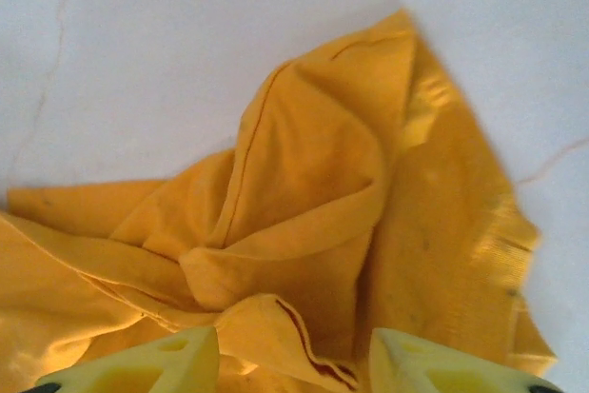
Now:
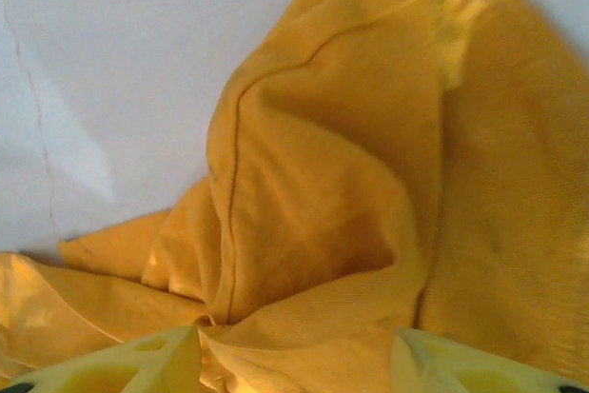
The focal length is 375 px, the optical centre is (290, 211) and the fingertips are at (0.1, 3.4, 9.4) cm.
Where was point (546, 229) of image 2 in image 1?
[458, 237]
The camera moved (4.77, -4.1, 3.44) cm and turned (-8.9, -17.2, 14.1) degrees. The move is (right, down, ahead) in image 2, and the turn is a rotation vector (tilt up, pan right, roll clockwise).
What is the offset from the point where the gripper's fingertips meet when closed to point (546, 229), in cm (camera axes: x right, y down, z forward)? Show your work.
In image 1: (458, 237)
Lens distortion: small
Without the rotation = (458, 237) rotated by (8.9, 17.2, -14.1) degrees = (616, 111)
Parallax in y = 111 - 229 = -118 px
Pixels from centre = 111 - 211 = -100 px
Depth = (focal length * move down - pixels from centre * move ahead) / parallax = (375 * (-4.1) - (-100) * 3.44) / (-118) = (-1537.5 - (-344)) / (-118) = -1193.5 / (-118) = 10.1 cm
Right of the camera = (x - centre x) * depth / focal length = (546 - 290) * 10.1 / 375 = 6.9 cm
Down from the camera = (y - centre y) * depth / focal length = (229 - 211) * 10.1 / 375 = 0.5 cm
Offset = (right, down, depth) - fingertips = (6.9, 0.5, 10.1) - (0.1, 3.4, 9.4) = (6.8, -2.9, 0.7) cm
Between the fingers? no
